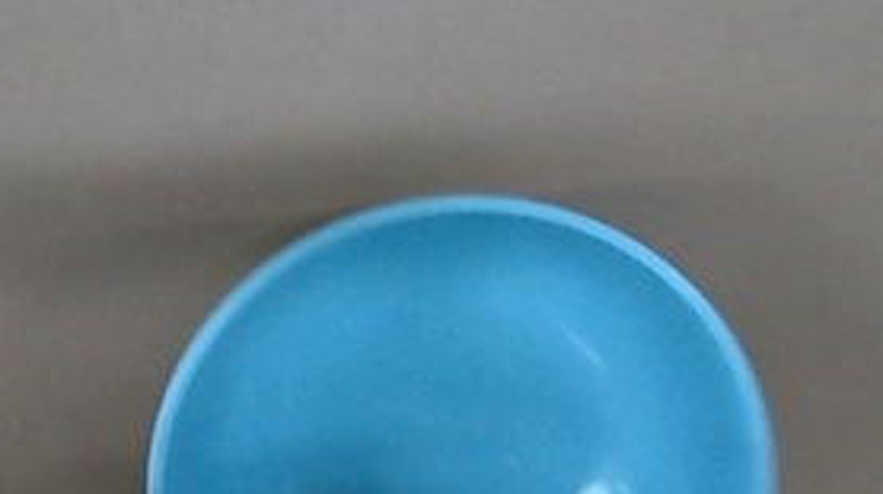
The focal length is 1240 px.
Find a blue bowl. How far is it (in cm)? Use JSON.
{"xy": [467, 444], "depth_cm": 30.5}
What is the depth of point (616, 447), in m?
0.299
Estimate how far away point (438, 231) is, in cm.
26.5
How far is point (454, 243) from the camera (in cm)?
27.1
